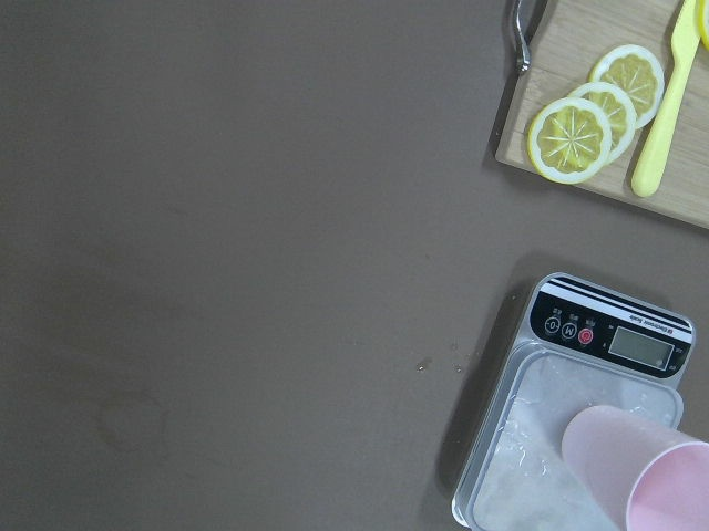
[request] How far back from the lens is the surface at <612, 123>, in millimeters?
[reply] 352
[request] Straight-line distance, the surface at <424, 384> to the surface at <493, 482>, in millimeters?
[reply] 83
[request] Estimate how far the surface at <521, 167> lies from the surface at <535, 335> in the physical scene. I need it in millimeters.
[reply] 120
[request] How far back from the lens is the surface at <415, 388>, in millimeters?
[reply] 386
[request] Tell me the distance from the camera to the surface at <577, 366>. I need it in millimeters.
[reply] 363
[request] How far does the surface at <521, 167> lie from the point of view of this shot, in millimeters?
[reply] 359
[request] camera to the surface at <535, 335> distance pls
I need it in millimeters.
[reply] 371
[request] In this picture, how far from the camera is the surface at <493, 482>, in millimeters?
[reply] 366
